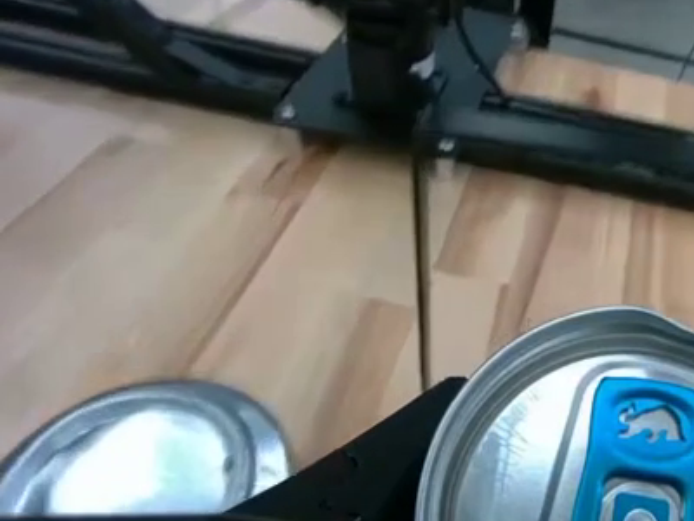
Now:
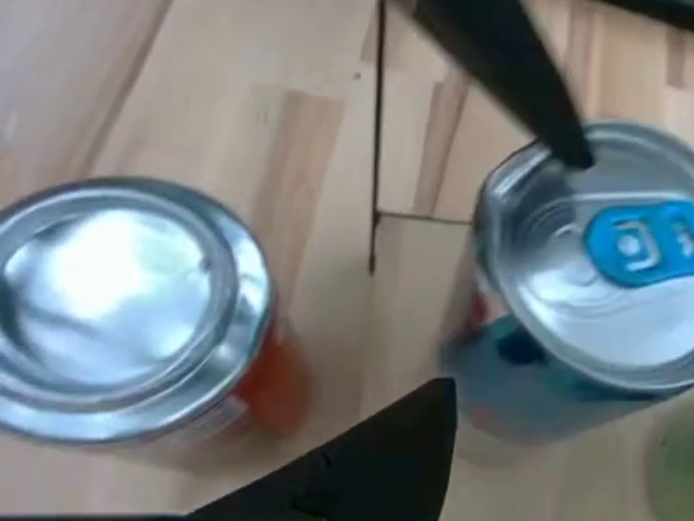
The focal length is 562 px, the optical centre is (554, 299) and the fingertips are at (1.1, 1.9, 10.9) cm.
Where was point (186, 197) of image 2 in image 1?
[224, 398]
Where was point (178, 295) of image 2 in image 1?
[189, 498]
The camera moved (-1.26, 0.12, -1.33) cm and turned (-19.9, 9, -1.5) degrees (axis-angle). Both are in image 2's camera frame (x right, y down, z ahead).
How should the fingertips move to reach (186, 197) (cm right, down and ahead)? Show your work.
In image 1: (224, 398)
Lens distortion: small
Corrected for the turn = (224, 398) rotated by (19.9, -9, 1.5) degrees = (91, 189)
Disparity in x = 91 - 186 = -95 px
Pixels from centre = 91 - 554 = -463 px
Depth = (focal length * move right - pixels from centre * move ahead) / disparity = (562 * (-1.26) - (-463) * (-1.33)) / (-95) = (-708.12 - 615.79) / (-95) = -1323.91 / (-95) = 13.9 cm
Right of the camera = (x - centre x) * depth / focal length = (186 - 554) * 13.9 / 562 = -9.1 cm
Down from the camera = (y - centre y) * depth / focal length = (197 - 299) * 13.9 / 562 = -2.5 cm
Offset = (right, down, depth) - fingertips = (-9.1, -2.5, 13.9) - (1.1, 1.9, 10.9) = (-10.2, -4.4, 3.0) cm
Is that point where the fingertips would close? no
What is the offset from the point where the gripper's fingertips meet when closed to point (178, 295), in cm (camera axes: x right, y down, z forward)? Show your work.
In image 1: (189, 498)
Lens distortion: small
Corrected for the turn = (189, 498) rotated by (19.9, -9, 1.5) degrees = (73, 295)
Disparity in x = 73 - 178 = -105 px
Pixels from centre = 73 - 554 = -481 px
Depth = (focal length * move right - pixels from centre * move ahead) / disparity = (562 * (-1.26) - (-481) * (-1.33)) / (-105) = (-708.12 - 639.73) / (-105) = -1347.85 / (-105) = 12.8 cm
Right of the camera = (x - centre x) * depth / focal length = (178 - 554) * 12.8 / 562 = -8.6 cm
Down from the camera = (y - centre y) * depth / focal length = (295 - 299) * 12.8 / 562 = -0.1 cm
Offset = (right, down, depth) - fingertips = (-8.6, -0.1, 12.8) - (1.1, 1.9, 10.9) = (-9.7, -2.0, 1.9) cm
Is that point where the fingertips would close? no
